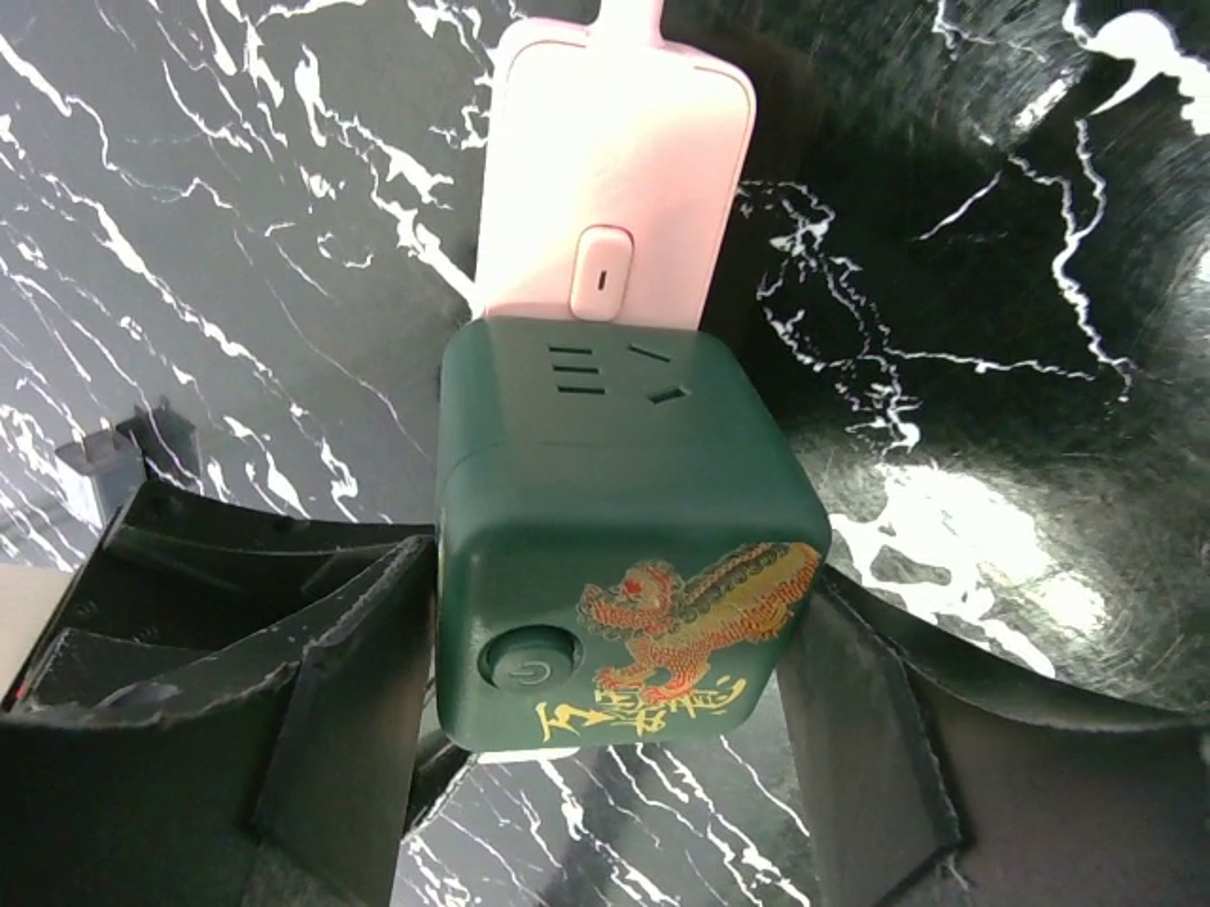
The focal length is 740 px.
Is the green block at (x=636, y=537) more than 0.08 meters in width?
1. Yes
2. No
2.
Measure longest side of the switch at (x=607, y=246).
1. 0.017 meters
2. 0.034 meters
1.
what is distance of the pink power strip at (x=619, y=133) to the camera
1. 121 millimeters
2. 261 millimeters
1.
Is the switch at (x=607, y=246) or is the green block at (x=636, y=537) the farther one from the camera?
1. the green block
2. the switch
2.
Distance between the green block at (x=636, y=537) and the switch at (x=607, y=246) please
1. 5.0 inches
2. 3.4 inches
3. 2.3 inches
3.
